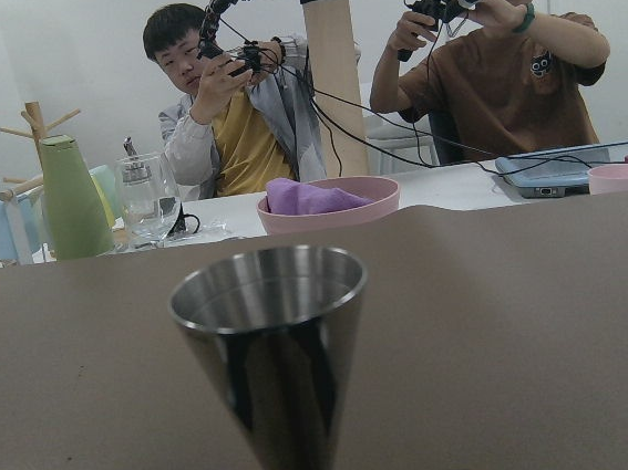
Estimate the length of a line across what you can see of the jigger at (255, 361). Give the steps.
Actual span ≈ 4.9 cm
Edges: (243, 434), (275, 247)
Span in the image = √((275 - 243)² + (434 - 247)²) = 190 px
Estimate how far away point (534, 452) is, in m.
0.207
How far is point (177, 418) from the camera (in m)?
0.267
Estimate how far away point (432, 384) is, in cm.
26.0
